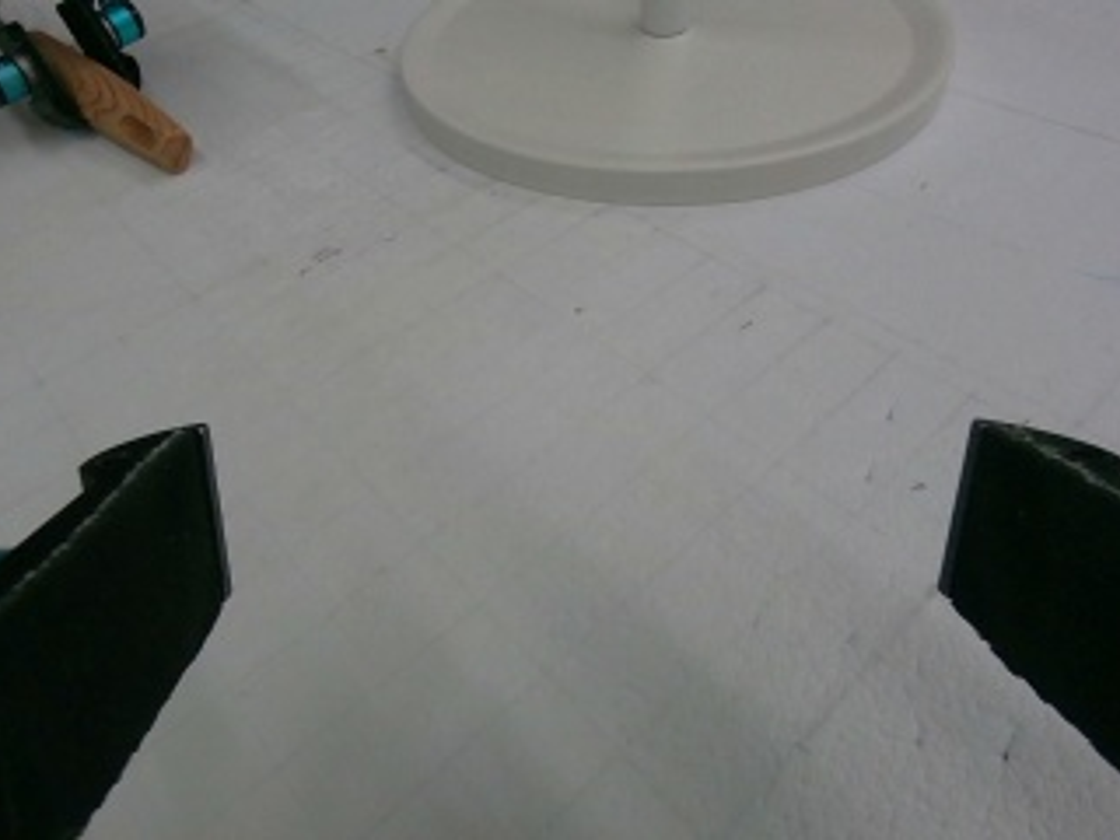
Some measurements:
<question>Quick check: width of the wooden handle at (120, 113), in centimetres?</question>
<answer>2.1 centimetres.</answer>
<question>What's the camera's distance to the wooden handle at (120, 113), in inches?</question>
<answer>11.2 inches.</answer>
